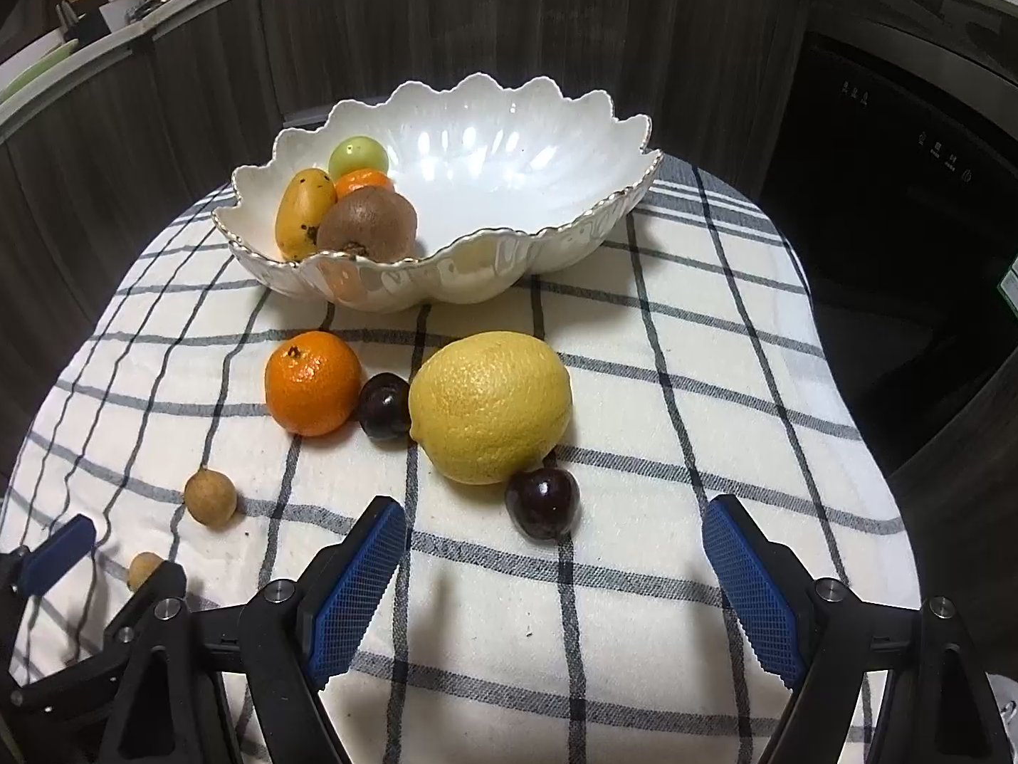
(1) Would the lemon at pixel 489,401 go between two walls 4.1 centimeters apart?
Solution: no
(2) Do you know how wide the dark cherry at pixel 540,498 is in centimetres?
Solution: 2.5 centimeters
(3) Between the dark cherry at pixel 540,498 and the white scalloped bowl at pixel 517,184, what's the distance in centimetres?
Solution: 25.7 centimeters
